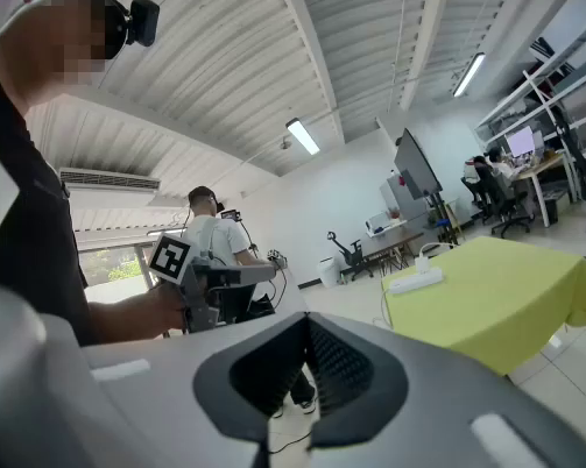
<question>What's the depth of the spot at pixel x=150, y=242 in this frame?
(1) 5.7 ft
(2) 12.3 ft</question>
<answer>2</answer>
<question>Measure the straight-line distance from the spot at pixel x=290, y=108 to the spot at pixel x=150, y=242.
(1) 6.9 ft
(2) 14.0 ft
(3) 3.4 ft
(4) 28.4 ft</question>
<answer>2</answer>
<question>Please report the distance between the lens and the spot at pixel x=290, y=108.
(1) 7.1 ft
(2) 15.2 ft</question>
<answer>1</answer>
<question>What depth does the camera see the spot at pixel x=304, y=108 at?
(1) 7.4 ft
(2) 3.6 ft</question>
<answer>1</answer>
